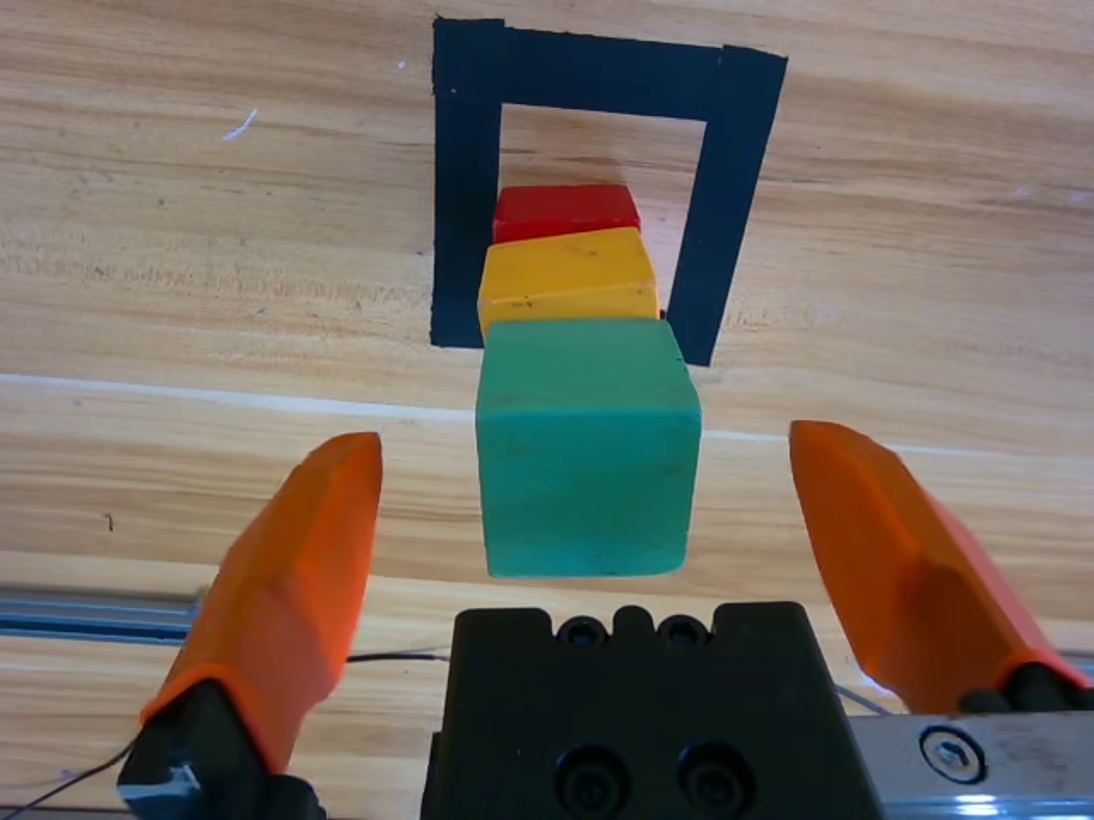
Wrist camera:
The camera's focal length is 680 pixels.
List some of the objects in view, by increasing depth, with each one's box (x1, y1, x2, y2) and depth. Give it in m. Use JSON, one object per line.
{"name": "metal rail", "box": [0, 588, 1094, 820], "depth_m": 0.066}
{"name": "green block", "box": [477, 319, 701, 577], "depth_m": 0.119}
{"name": "yellow block", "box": [479, 227, 660, 337], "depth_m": 0.154}
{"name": "red block", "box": [494, 184, 641, 244], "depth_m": 0.188}

